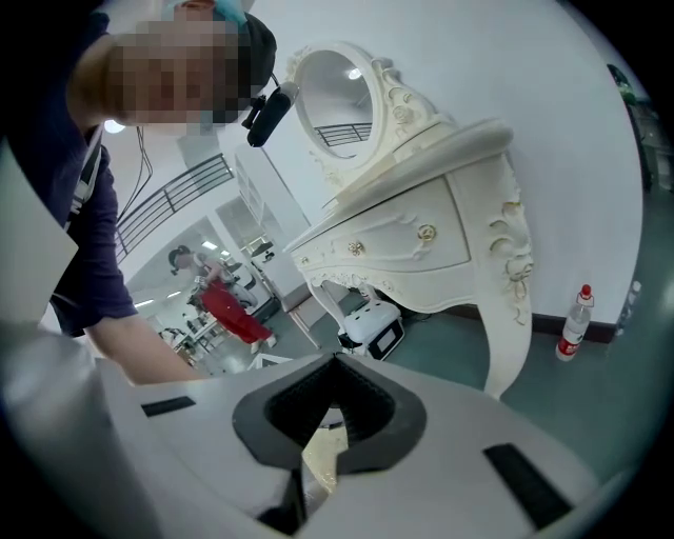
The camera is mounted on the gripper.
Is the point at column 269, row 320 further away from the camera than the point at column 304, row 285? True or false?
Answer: True.
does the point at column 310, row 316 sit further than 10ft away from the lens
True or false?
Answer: False.
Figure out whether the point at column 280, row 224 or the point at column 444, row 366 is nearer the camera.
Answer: The point at column 444, row 366.
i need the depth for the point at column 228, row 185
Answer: 9.1ft.
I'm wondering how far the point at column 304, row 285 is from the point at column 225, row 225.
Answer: 9.1ft.
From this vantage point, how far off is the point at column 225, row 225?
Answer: 9.4ft.
